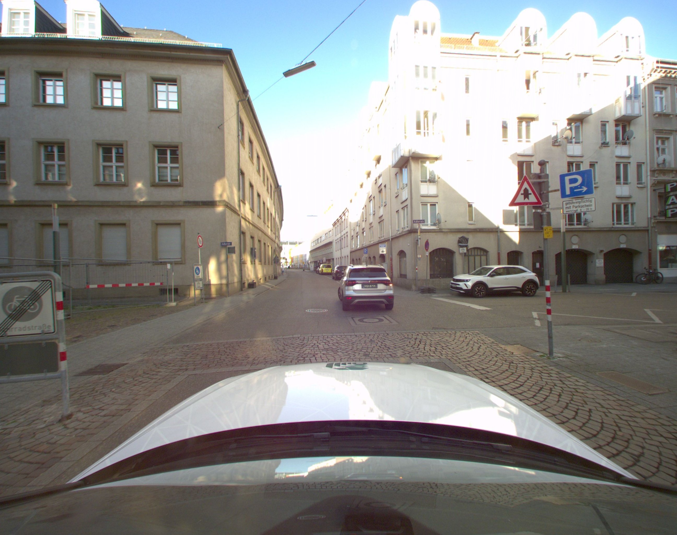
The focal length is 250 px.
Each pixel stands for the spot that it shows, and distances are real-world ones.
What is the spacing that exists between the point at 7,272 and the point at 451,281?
23133 millimetres

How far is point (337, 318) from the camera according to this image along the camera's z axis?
750 centimetres

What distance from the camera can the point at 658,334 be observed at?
17.9 feet

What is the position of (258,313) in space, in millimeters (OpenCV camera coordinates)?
(-2845, 1585, 8552)

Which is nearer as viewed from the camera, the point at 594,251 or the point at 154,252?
the point at 154,252

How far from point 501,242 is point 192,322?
55.2ft

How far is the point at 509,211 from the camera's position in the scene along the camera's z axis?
15.8 metres

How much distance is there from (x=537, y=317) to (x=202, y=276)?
13.0 meters

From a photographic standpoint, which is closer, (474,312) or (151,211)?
(474,312)

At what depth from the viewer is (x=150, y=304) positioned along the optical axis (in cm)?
1176

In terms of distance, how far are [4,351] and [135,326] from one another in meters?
2.25

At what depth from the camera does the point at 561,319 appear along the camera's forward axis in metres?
7.02

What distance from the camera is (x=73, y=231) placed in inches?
526

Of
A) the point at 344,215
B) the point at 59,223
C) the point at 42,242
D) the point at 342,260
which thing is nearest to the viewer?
the point at 59,223

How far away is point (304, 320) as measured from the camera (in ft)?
23.5

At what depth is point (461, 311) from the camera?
8.17 metres

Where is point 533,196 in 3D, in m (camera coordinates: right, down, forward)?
(3.24, -1.16, 4.32)

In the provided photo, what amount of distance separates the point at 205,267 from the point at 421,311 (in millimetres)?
11750

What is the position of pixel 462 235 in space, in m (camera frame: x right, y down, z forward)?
(7.30, -1.84, 15.53)

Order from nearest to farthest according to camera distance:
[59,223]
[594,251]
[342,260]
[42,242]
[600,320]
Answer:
[600,320] → [59,223] → [42,242] → [594,251] → [342,260]

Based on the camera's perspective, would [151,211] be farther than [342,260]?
No

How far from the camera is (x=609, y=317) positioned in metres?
7.18

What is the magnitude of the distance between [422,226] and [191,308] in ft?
42.0
